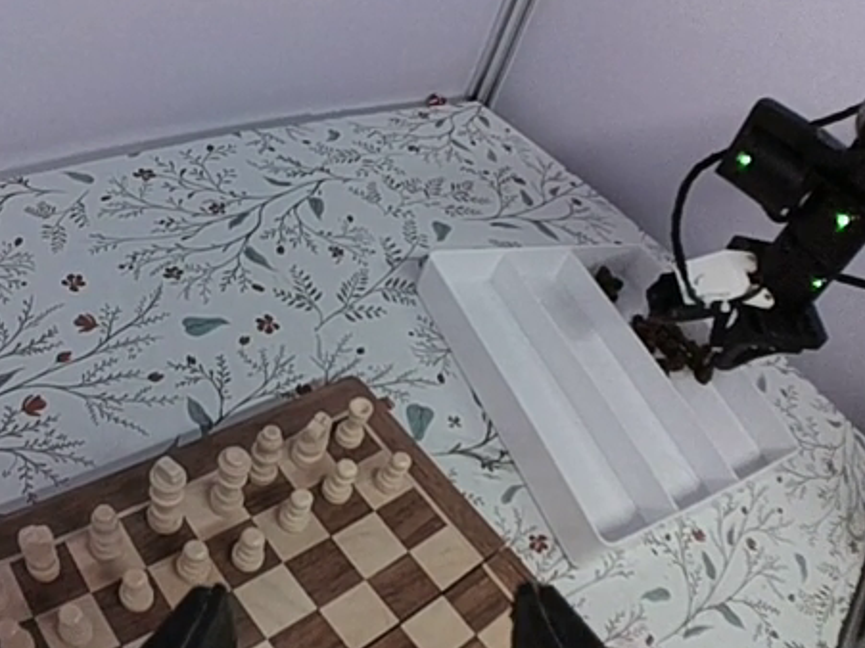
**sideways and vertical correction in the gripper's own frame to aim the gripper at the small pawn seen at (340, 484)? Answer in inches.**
Left: 0.7in / down: 6.0in.

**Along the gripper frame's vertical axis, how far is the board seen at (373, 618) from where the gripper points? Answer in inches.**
Down: 7.4in.

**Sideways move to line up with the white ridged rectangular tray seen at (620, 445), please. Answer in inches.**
Right: 7.0in.

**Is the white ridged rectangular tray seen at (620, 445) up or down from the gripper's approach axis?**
Down.

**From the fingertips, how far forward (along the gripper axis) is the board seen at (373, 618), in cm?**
Approximately 13.4cm.

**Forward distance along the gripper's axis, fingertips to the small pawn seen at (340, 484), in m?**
Approximately 0.195m.

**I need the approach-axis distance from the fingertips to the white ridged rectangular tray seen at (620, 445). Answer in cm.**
Approximately 28.7cm.

